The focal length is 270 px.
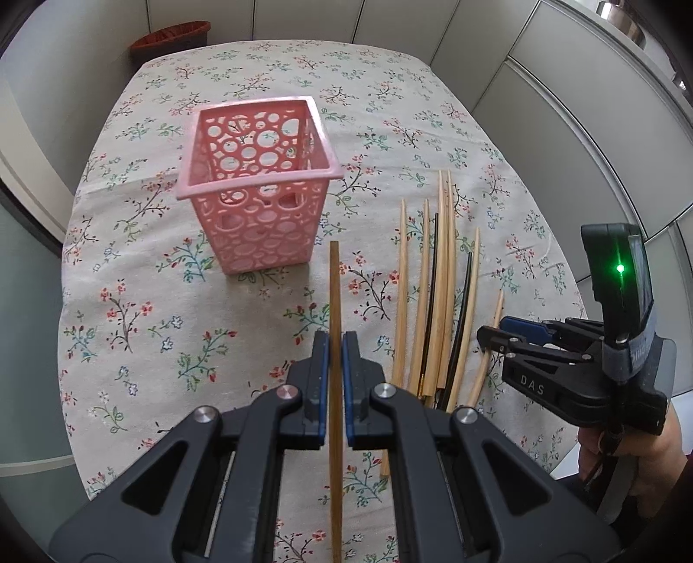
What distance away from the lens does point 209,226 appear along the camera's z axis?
129mm

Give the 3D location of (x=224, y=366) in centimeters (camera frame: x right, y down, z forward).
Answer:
(-7.5, 6.4, 16.3)

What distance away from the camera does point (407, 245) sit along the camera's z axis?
0.224m

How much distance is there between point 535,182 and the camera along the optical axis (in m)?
0.635

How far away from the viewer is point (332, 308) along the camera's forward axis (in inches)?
5.10

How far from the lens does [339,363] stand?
0.115 meters

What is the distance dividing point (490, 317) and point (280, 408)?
21.7cm

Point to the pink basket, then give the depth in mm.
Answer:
(256,190), 117 mm

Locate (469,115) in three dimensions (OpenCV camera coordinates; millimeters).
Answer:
(234, -273, 361)

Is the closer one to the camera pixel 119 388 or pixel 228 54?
pixel 119 388

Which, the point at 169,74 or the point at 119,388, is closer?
the point at 119,388

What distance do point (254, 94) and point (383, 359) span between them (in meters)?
0.337

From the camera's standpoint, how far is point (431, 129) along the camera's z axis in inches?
12.33

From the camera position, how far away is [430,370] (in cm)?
17.6

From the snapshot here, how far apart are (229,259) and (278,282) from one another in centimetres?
4.3

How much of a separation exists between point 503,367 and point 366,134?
272mm

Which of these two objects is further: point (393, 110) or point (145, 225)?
point (393, 110)

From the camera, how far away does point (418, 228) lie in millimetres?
239
